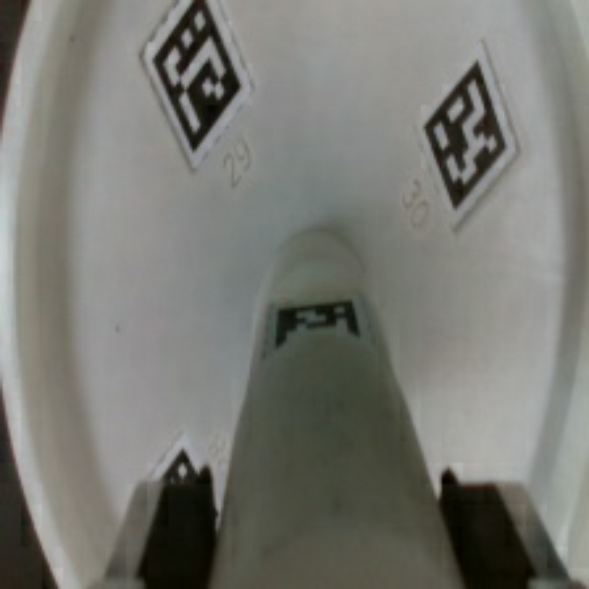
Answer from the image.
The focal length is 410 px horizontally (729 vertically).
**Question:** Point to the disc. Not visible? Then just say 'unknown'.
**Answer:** (316, 119)

